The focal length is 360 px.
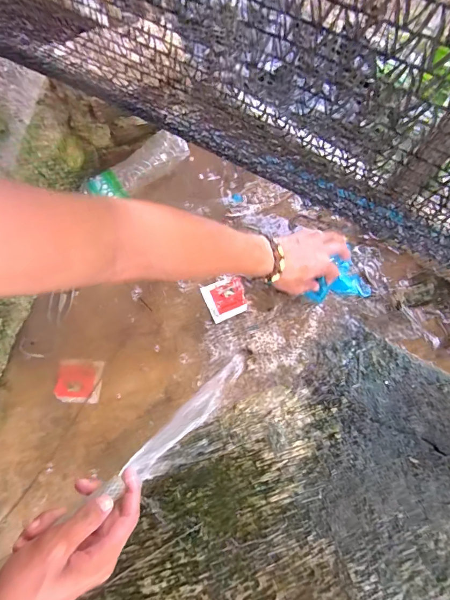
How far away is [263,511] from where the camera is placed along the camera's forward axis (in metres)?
0.498

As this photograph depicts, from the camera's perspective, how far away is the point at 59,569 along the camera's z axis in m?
0.284

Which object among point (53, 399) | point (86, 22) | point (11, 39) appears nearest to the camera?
point (86, 22)

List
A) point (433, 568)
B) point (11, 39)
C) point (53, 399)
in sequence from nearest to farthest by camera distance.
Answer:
point (11, 39) → point (433, 568) → point (53, 399)

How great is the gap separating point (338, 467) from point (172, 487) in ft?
0.787

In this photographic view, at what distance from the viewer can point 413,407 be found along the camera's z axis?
1.716 feet

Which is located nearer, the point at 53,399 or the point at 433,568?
the point at 433,568

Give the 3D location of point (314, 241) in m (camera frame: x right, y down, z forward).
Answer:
(0.128, -0.084, 0.518)

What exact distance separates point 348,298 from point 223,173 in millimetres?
301

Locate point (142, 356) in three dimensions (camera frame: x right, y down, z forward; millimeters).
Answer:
(-132, 90, 579)

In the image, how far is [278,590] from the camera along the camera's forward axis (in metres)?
0.462

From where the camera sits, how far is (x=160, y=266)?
32.0 centimetres

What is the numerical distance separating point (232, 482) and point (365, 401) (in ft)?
0.750

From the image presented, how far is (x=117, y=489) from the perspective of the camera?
0.353m

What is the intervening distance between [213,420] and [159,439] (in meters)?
0.175

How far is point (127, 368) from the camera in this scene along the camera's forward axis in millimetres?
577

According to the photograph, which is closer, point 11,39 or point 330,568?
point 11,39

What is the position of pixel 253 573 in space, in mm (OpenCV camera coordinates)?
(37, 357, 473)

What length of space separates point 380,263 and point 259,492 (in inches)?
16.03

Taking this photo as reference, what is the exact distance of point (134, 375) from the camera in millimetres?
574

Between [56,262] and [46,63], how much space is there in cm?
12.0

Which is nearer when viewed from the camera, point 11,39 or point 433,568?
point 11,39

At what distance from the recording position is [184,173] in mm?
630
